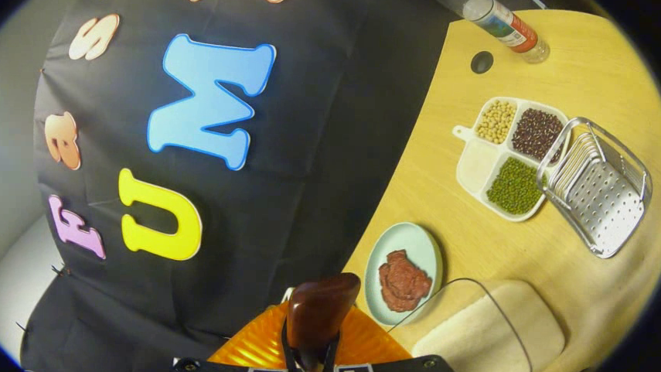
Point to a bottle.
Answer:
(482,8)

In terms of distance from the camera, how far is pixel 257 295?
29.45 inches

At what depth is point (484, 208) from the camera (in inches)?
11.82

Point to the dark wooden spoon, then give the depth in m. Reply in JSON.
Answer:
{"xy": [317, 307], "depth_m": 0.079}

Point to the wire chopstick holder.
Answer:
(594, 186)

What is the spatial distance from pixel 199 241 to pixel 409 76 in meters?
0.776

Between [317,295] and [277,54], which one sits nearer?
[317,295]

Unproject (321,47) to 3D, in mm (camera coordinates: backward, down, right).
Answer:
(-499, -366, -12)

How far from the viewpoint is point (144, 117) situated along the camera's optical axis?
20.46 inches

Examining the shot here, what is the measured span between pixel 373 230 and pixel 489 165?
0.378 meters

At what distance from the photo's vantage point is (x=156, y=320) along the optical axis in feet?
2.390

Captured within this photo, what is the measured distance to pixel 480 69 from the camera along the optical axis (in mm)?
332

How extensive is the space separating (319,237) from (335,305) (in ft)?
2.049

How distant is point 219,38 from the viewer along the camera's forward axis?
18.47 inches

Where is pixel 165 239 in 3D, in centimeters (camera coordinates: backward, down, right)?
(-64.3, 18.8, -51.4)

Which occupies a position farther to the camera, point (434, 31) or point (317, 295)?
point (434, 31)

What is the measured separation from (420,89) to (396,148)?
185 millimetres

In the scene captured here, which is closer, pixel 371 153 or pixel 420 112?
pixel 420 112

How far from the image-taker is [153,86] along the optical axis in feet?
1.617

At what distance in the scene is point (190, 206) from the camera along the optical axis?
0.623 metres
